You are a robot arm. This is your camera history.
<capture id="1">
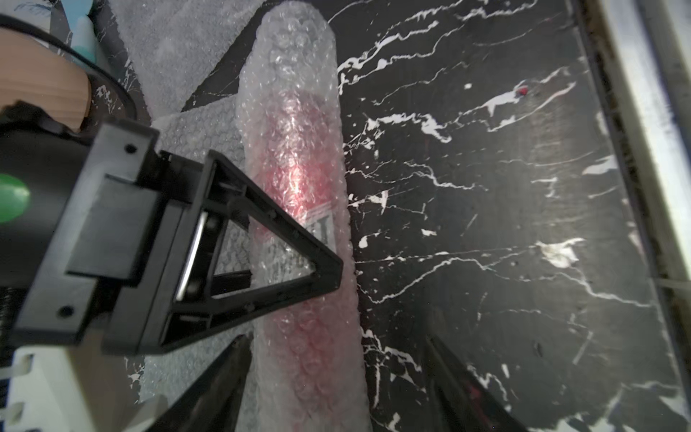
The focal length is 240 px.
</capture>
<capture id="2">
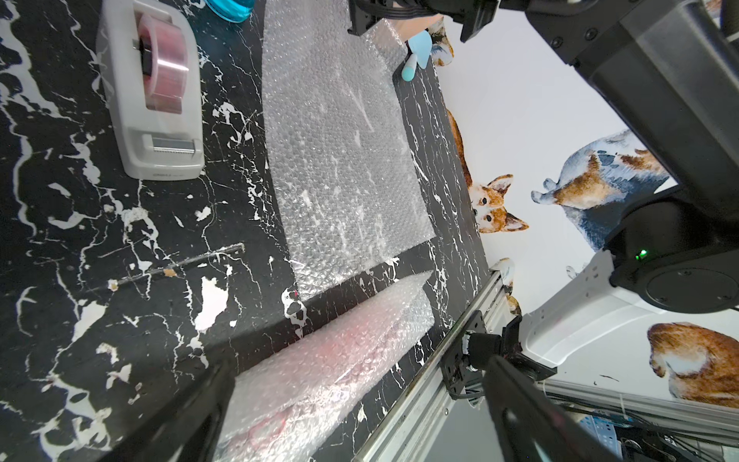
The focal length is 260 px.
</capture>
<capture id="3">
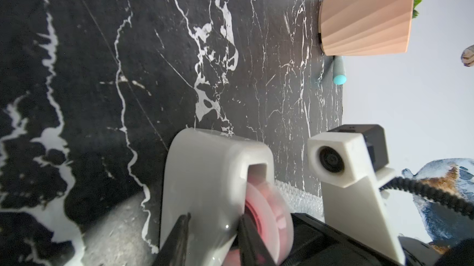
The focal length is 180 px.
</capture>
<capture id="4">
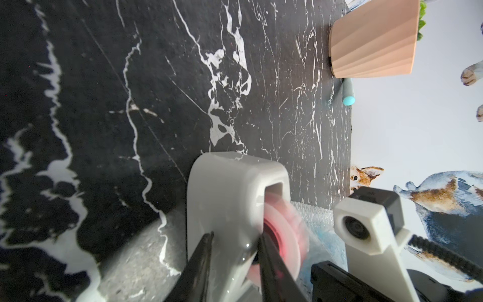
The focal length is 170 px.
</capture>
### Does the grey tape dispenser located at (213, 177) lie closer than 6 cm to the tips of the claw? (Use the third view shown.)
Yes

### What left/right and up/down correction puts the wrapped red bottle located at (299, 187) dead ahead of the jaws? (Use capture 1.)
2.1 cm to the left; 3.9 cm up

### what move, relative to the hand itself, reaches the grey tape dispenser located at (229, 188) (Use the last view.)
0.3 cm to the left; 2.9 cm up; 1.0 cm forward

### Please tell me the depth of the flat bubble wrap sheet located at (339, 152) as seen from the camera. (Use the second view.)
About 36.8 cm

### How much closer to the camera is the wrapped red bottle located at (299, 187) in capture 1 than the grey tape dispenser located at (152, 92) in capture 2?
5.0 cm

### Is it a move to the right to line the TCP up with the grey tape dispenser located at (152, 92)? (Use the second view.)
No

